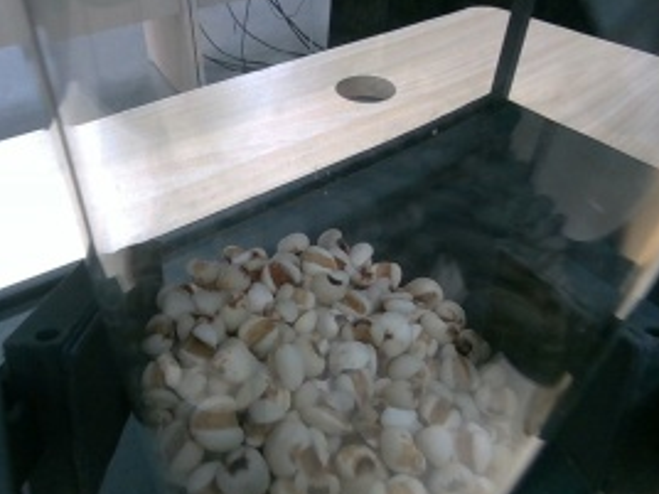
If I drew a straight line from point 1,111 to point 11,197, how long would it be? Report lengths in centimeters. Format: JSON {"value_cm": 207.2}
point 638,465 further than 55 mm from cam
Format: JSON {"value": true}
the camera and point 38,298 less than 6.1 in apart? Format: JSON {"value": false}
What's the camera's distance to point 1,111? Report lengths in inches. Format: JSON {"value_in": 77.4}
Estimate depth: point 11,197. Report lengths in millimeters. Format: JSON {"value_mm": 290}
